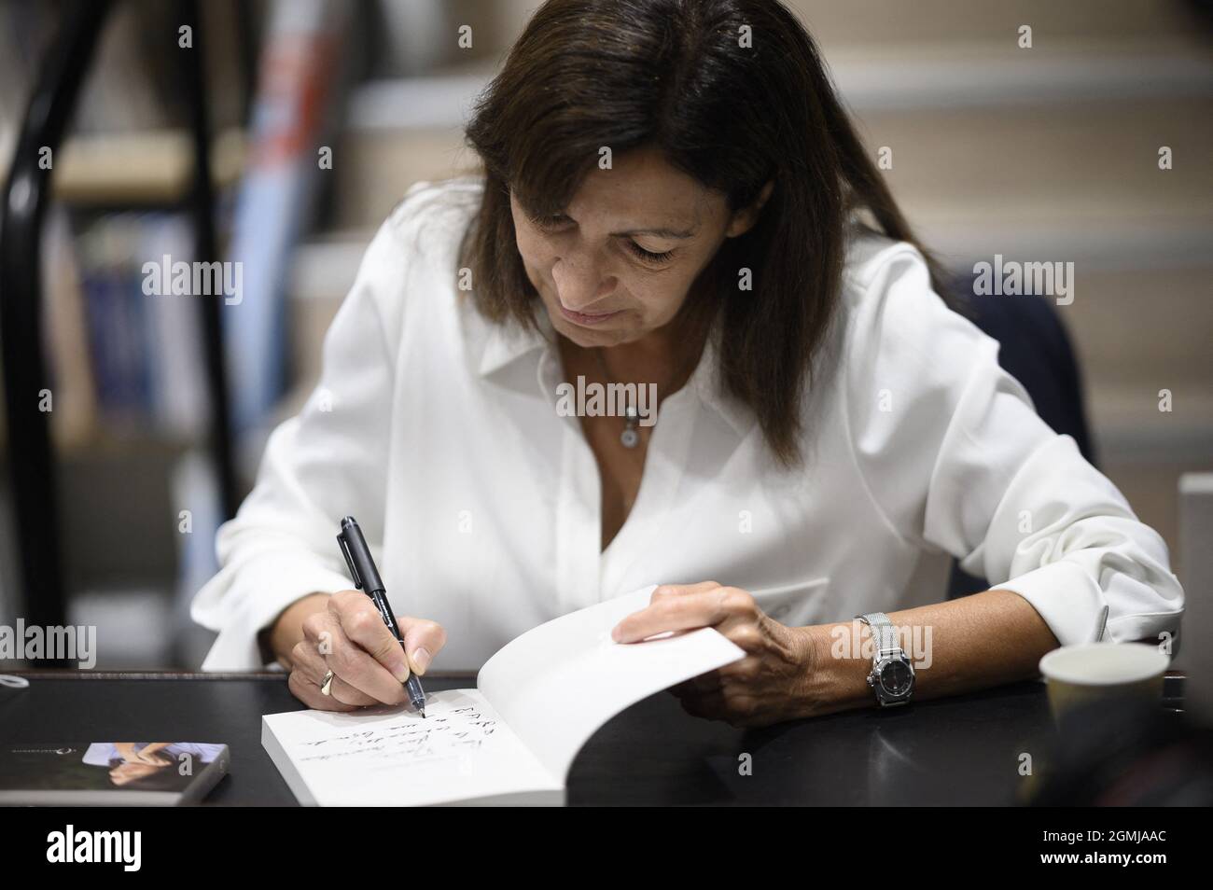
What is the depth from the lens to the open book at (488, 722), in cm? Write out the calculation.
Edges: (296, 801), (743, 652)
True span across the line of sight ≈ 33.1 cm
Span in pixels = √((743 − 296)² + (801 − 652)²) = 471 px
Focal length ≈ 1280 px
Depth = focal length × true span ÷ span in pixels = 1280 × 33.1 ÷ 471 = 90.0 cm
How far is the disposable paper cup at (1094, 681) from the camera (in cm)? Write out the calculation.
Edges: (1045, 685), (1169, 659)
True span across the line of sight ≈ 8.5 cm
Span in pixels = √((1169 − 1045)² + (685 − 659)²) = 127 px
Depth = focal length × true span ÷ span in pixels = 1280 × 8.5 ÷ 127 = 85.7 cm
